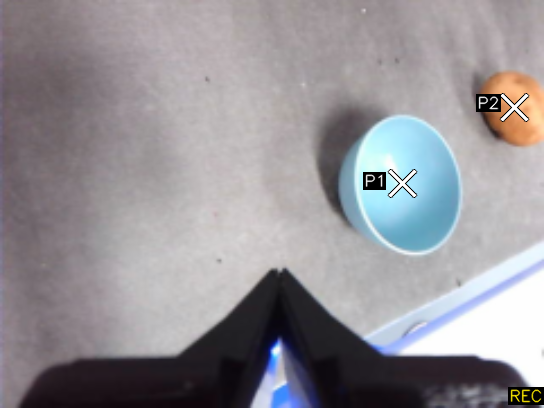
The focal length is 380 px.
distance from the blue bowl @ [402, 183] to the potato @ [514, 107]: 0.17 m
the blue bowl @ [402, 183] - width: 0.12 m
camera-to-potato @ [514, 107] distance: 0.44 m
